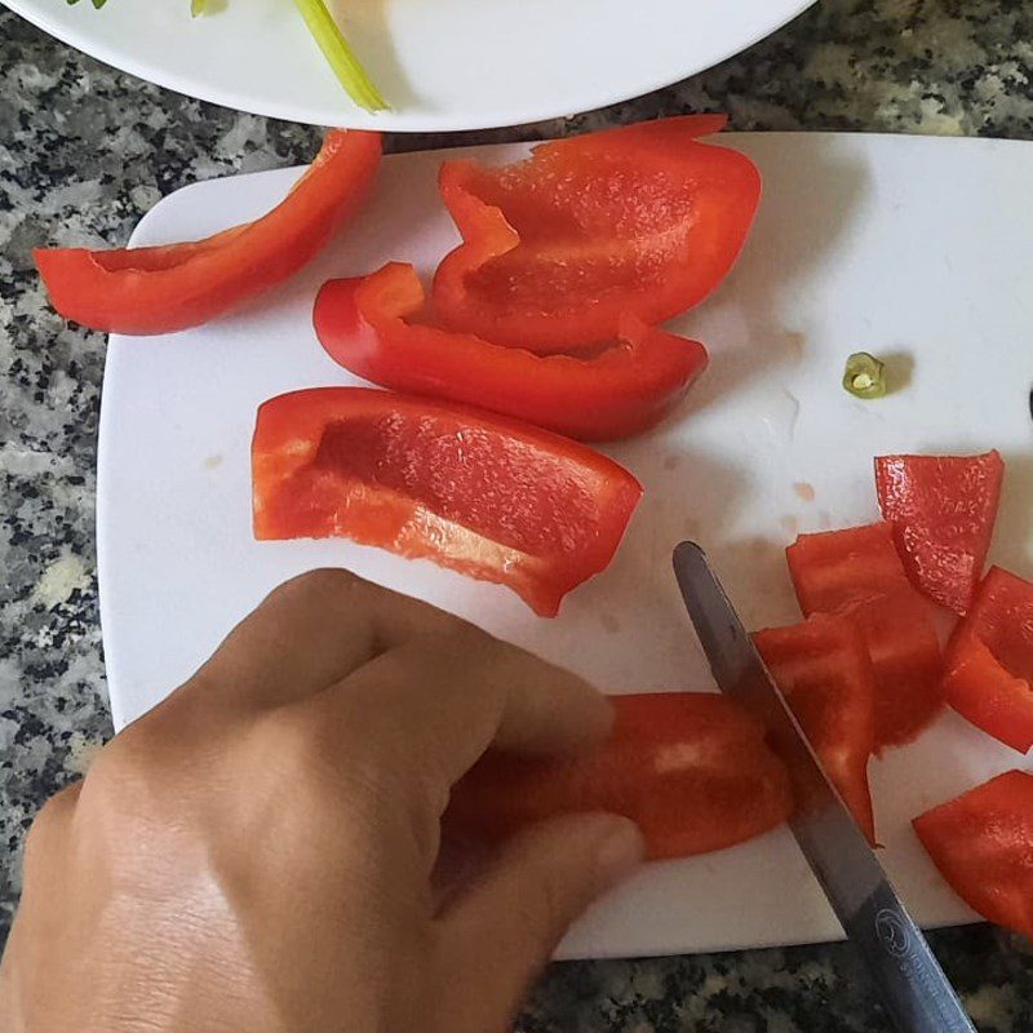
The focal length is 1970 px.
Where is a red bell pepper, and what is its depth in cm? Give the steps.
Pixel: (504, 371)
Edge pixels: (314, 320), (678, 398)
Size in the image = sqrt((678 - 314)^2 + (398 - 320)^2) = 372 px
Actual size ≈ 8.8 cm
Depth = focal length * actual size / size in the image = 1970 * 8.8 / 372 = 46.6 cm
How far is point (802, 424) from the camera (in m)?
0.482
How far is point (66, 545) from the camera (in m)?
0.487
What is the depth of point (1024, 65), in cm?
53.2
